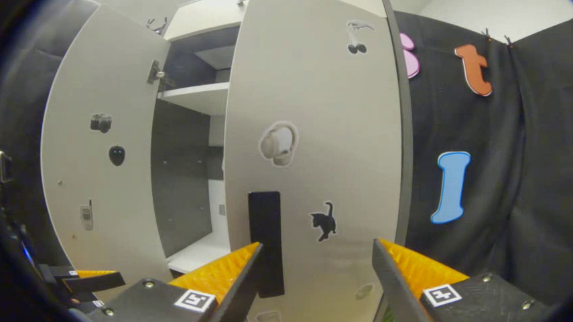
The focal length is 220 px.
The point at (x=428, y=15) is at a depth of 111.7 centimetres.
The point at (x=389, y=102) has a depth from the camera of 27.8 centimetres.
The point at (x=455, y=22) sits 81.9 centimetres from the camera.
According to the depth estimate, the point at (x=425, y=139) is 61.5 centimetres from the camera.
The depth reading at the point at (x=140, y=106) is 30.5 centimetres.
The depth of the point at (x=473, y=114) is 54.6 centimetres.
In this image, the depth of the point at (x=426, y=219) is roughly 65.0 centimetres.
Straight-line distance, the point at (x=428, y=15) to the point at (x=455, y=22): 45.7 centimetres.
